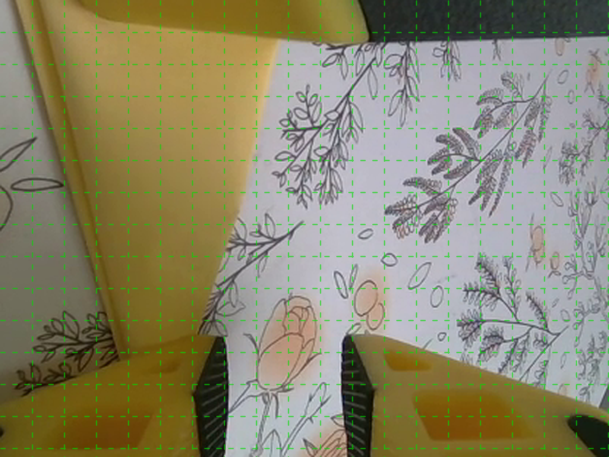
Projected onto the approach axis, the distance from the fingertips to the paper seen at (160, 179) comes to 11 mm.
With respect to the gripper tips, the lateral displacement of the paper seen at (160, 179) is 20 mm to the left.
